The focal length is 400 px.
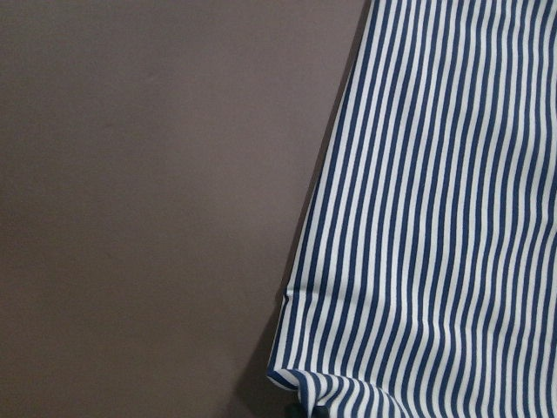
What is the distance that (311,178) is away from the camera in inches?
8.34

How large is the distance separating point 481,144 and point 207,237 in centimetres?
15.4

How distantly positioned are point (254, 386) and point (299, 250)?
7.0cm

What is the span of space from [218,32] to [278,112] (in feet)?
0.180

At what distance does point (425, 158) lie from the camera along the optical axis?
0.215 meters

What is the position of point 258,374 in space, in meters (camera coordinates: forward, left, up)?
(0.200, 0.010, -0.080)

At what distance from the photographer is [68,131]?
0.681 feet

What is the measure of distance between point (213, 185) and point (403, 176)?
0.099 metres

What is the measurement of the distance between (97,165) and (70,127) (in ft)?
0.080

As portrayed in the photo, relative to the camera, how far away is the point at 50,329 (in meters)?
0.197

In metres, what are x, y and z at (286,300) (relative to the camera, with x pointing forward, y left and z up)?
(0.202, -0.004, -0.044)

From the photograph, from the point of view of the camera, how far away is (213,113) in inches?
8.38

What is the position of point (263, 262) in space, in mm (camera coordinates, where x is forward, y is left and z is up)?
(206, 8, -26)

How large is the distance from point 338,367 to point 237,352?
50 millimetres

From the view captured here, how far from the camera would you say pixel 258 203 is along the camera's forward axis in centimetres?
20.9

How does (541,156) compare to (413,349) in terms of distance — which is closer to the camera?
(413,349)

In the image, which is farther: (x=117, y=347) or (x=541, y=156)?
(x=541, y=156)

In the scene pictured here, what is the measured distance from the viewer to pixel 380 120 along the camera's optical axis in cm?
21.5

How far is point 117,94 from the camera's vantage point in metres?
0.211

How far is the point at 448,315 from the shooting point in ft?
0.673
